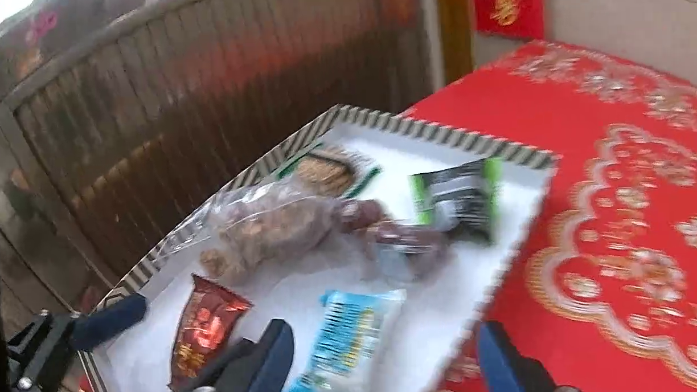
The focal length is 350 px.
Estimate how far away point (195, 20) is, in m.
0.336
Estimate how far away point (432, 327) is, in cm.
19.3
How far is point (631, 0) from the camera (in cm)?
39.9
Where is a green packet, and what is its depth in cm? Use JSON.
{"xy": [456, 199], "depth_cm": 22.0}
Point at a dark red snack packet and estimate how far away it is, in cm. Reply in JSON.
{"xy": [213, 309], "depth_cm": 18.4}
